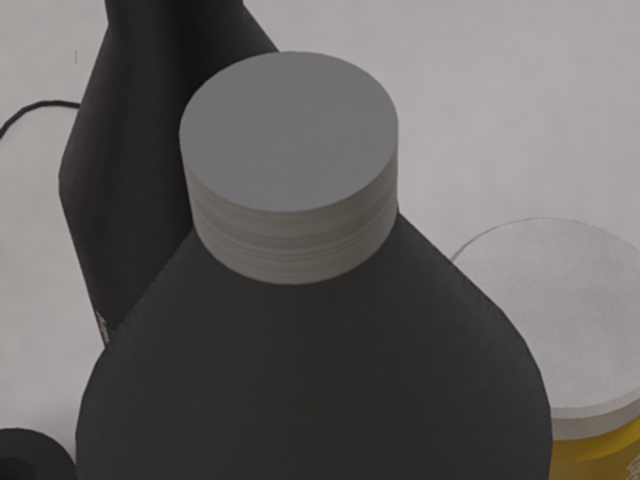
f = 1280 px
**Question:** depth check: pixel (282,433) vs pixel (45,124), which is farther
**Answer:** pixel (45,124)

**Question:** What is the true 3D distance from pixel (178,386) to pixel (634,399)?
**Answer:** ~16.7cm

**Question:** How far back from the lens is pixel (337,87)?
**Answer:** It's 17.9cm away.

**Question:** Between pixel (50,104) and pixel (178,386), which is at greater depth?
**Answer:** Pixel (50,104) sits farther back.

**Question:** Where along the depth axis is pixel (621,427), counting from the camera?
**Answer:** It's 34.0cm away.

